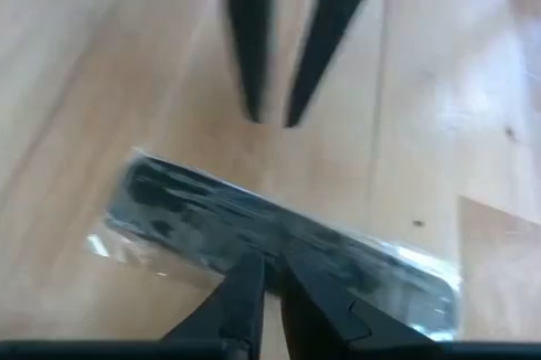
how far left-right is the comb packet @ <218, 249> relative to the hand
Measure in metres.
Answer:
Something like 0.018 m left.
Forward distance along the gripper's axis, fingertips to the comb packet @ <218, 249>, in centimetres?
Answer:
0.9 cm from the fingertips.
